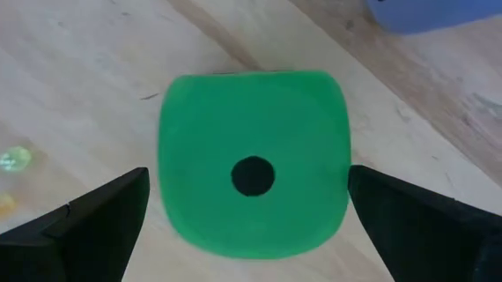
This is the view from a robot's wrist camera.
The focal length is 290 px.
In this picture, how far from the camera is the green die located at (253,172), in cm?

11.2 centimeters.

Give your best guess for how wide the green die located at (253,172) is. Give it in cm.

7.6 centimeters.

